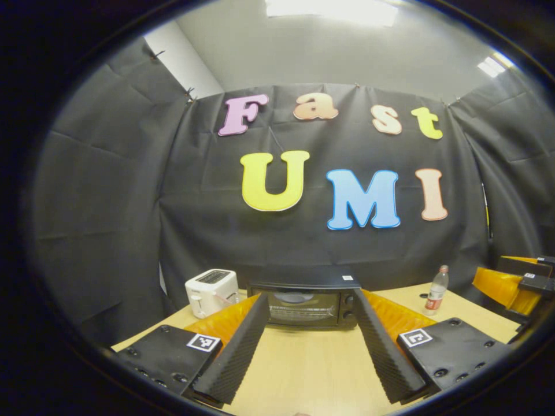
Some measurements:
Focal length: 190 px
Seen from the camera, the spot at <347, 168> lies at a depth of 84.0 centimeters.
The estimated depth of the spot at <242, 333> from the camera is 8.6 centimeters.
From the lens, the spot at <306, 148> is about 90.1 centimeters away.
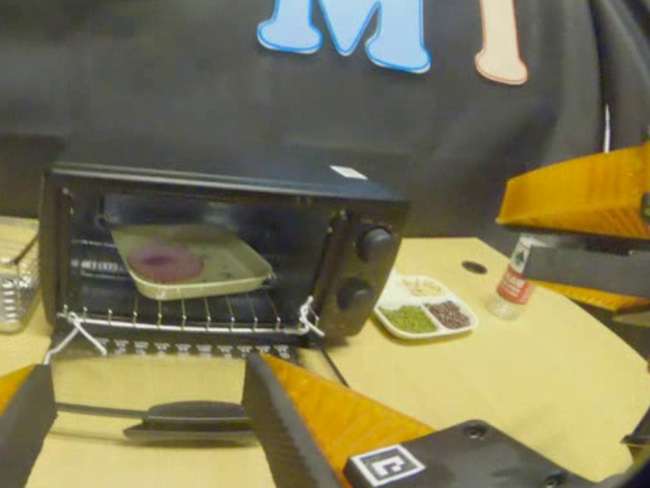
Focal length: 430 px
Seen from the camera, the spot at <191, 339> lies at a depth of 42.0 centimeters.
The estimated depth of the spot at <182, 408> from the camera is 31.9 centimeters.
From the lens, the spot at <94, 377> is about 33.4 centimeters away.
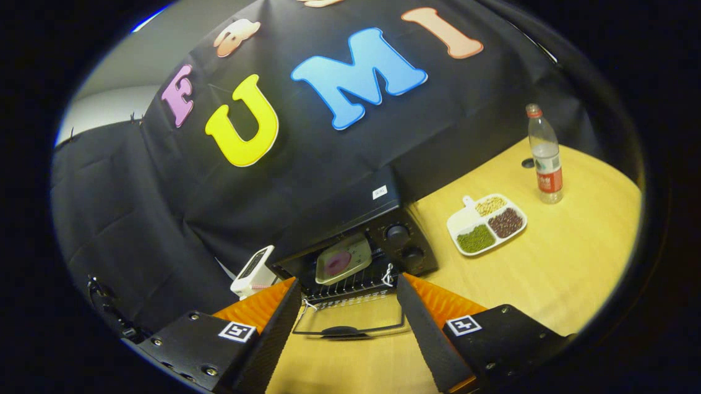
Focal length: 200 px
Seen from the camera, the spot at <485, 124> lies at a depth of 46.8 centimeters.
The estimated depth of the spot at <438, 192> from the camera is 60.2 centimeters.
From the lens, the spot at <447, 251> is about 37.3 centimeters away.
